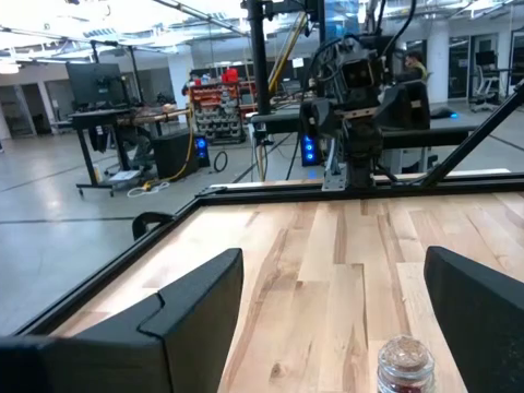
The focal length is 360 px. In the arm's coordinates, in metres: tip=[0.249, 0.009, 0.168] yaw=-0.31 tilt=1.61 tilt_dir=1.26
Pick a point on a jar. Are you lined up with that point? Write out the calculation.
Jar: at (403, 366)
Going straight down, the gripper lands: below the image
Gap right in the image ≈ 0.047 m
Gap up in the image ≈ 0.102 m
Image right, in the arm's axes = (cos(yaw), sin(yaw)) = (cos(-0.31), sin(-0.31)) = (0.952, -0.305)
Image up, in the arm's axes = (-sin(yaw), cos(yaw)) = (0.305, 0.952)
Move = gap right * image right + gap up * image up = 0.047 * (0.952, -0.305) + 0.102 * (0.305, 0.952) = (0.076, 0.083) m
Goal = tip + move = (0.249, 0.009) + (0.076, 0.083) = (0.325, 0.092) m
Distance to move = sqrt(0.076^2 + 0.083^2) = 0.113 m
Lined up (within 0.02 m)? 0.113 >= 0.02, so no
